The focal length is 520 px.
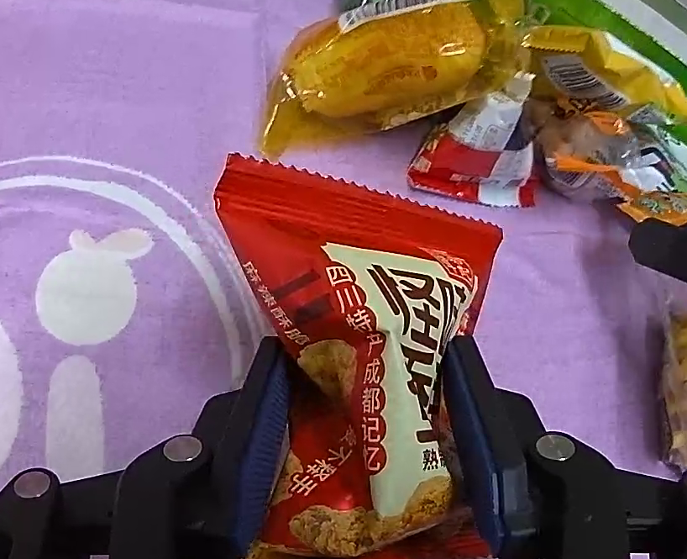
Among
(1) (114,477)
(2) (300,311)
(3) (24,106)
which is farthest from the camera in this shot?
(3) (24,106)

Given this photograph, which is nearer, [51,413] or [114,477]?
[114,477]

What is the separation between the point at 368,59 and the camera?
0.535ft

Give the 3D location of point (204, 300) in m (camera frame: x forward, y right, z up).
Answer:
(0.148, -0.040, -0.007)

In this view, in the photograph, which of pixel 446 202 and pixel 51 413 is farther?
pixel 446 202

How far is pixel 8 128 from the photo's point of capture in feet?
0.499

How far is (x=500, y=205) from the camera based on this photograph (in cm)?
21.0

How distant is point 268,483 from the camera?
0.301 feet

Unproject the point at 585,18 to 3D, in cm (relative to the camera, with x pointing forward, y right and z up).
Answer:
(24.2, 13.7, 14.4)

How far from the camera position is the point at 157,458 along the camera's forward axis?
7.9cm

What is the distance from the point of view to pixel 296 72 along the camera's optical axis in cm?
17.0

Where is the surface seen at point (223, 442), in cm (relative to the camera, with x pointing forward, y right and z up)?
(8.6, -2.1, -2.9)

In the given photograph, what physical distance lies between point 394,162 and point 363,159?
0.044ft

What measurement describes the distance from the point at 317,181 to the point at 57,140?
0.353ft

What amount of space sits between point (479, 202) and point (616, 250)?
79 millimetres

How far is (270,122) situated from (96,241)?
0.077 meters

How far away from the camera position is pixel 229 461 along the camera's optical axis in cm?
8.2

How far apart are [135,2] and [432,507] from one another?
0.240m

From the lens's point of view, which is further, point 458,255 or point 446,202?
point 446,202

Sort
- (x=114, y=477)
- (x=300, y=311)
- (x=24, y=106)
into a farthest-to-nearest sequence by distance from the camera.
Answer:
(x=24, y=106) > (x=300, y=311) > (x=114, y=477)

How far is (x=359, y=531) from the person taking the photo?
0.303ft

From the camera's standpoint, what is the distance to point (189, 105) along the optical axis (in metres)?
0.185
